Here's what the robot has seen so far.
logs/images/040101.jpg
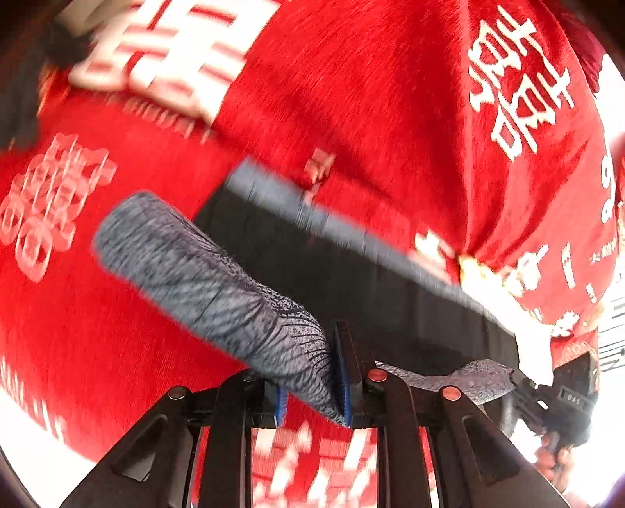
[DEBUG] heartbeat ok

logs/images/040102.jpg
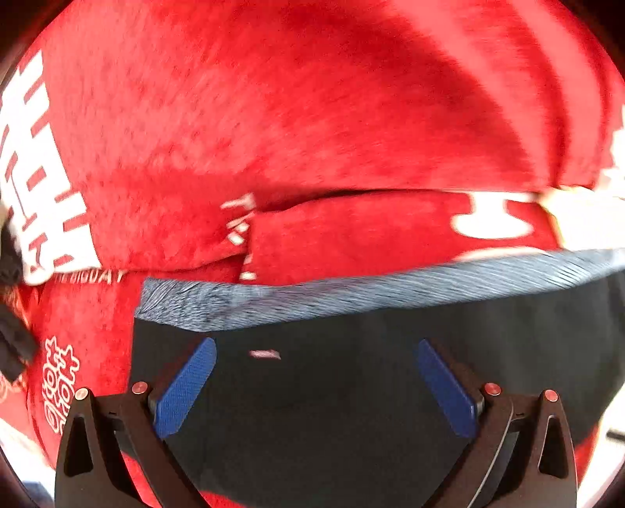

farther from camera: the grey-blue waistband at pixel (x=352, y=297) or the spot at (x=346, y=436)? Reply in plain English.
It would be the grey-blue waistband at pixel (x=352, y=297).
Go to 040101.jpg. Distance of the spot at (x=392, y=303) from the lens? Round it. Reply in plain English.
Looks like 12 inches.
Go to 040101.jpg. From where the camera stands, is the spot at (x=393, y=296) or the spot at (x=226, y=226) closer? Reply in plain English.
Closer: the spot at (x=226, y=226)
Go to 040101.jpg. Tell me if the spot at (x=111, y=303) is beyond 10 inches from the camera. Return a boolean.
false
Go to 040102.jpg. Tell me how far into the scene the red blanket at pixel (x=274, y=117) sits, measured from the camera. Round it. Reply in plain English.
Roughly 5 inches from the viewpoint.
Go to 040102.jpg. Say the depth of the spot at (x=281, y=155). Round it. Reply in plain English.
Its depth is about 6 inches.
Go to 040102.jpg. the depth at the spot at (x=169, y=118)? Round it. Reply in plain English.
Looks like 5 inches.
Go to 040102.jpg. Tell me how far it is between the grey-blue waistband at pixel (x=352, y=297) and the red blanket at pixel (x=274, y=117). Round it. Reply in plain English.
I get 5 inches.
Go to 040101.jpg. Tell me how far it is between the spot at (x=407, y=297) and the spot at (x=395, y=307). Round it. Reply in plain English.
I'd say 1 inch.
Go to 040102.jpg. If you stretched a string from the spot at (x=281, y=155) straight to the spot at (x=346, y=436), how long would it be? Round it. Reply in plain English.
The distance is about 8 inches.
